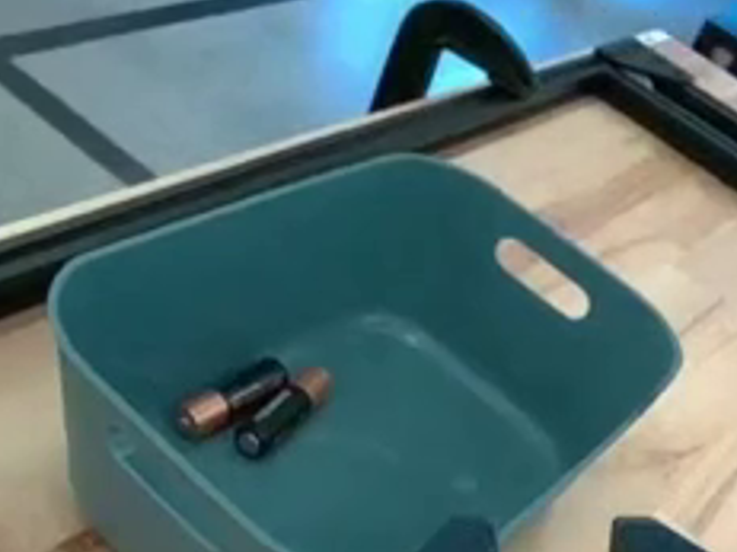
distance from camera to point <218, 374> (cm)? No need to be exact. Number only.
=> 40
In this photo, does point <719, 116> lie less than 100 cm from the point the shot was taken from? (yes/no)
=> yes
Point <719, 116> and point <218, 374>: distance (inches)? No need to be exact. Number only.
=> 20
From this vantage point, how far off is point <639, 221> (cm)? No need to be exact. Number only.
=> 63
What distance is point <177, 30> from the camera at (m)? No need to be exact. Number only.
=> 2.53
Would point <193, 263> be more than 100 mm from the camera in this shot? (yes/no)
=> yes
